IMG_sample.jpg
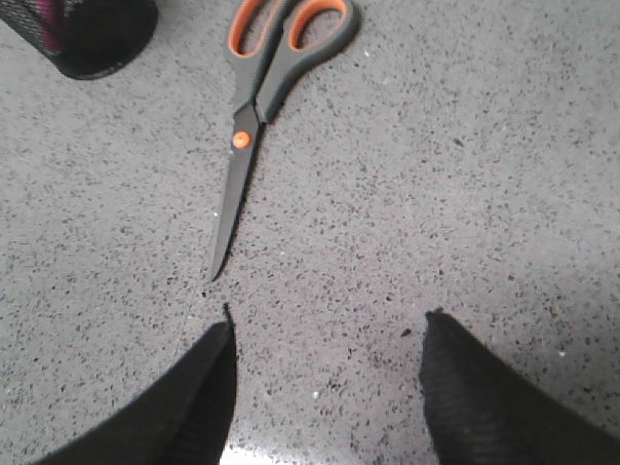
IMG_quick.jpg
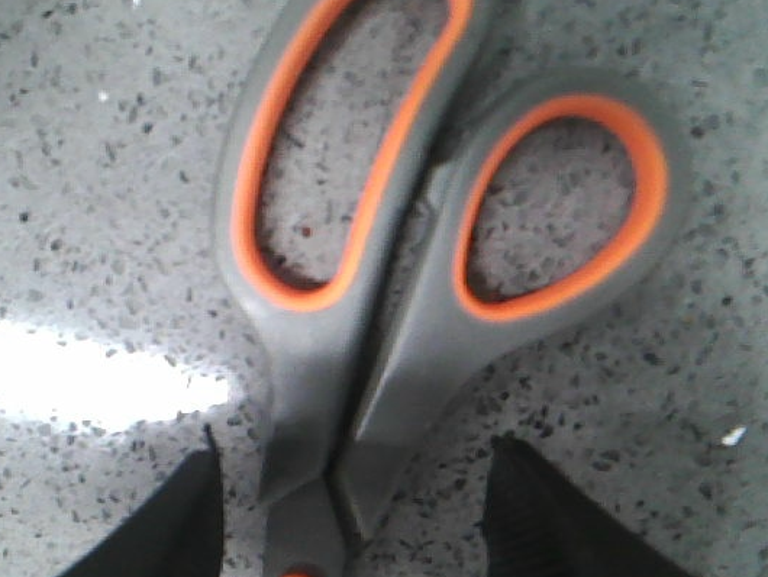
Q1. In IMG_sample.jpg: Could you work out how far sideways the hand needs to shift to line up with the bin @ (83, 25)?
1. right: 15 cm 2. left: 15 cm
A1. 2. left: 15 cm

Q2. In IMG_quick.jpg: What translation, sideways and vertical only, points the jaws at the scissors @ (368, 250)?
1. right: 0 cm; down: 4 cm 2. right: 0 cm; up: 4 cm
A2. 2. right: 0 cm; up: 4 cm

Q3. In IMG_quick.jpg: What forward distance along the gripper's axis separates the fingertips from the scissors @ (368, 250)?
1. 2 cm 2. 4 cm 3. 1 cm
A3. 1. 2 cm

